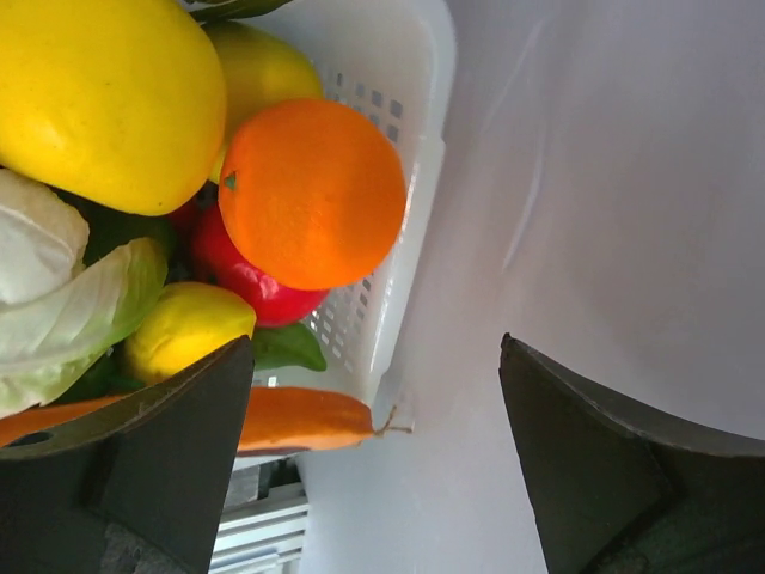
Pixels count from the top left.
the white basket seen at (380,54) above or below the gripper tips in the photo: above
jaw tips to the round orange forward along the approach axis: 0.052 m
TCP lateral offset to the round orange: 0.021 m left
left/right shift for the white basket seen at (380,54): 0.003 m right
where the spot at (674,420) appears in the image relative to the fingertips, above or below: below
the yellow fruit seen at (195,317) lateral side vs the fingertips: left
